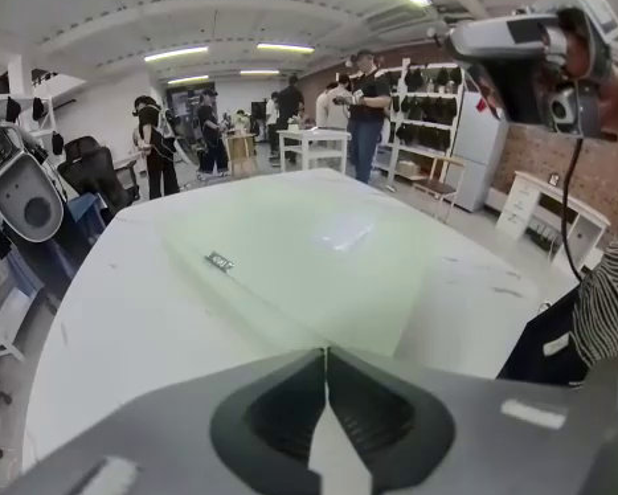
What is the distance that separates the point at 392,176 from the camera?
319.2 centimetres

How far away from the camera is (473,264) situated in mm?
259

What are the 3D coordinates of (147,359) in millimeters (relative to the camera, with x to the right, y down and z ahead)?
(-160, 108, 150)

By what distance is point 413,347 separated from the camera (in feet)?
0.536

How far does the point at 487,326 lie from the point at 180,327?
0.338 meters

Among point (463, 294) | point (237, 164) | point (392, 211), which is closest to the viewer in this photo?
point (463, 294)

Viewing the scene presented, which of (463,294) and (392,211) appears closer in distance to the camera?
(463,294)

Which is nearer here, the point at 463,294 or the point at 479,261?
the point at 463,294

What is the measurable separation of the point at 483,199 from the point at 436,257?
3.167m

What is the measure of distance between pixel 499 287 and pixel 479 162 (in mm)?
2723

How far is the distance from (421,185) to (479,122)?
4.271 ft

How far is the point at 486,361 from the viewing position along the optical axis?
0.450ft

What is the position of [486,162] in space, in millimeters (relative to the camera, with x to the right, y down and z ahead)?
(2132, -1060, 1816)

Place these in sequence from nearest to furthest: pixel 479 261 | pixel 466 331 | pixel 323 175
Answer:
pixel 466 331 → pixel 479 261 → pixel 323 175

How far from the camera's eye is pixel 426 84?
209.2 centimetres

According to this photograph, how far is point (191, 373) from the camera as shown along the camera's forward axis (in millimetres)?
145

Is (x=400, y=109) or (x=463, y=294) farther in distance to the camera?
(x=400, y=109)

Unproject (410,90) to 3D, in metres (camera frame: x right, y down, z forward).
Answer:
(1.490, -2.367, 2.337)

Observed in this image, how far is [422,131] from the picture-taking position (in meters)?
2.427

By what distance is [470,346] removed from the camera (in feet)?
0.507

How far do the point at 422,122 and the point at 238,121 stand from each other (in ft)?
9.169

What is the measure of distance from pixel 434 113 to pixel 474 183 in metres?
1.099

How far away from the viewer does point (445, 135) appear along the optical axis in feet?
7.000
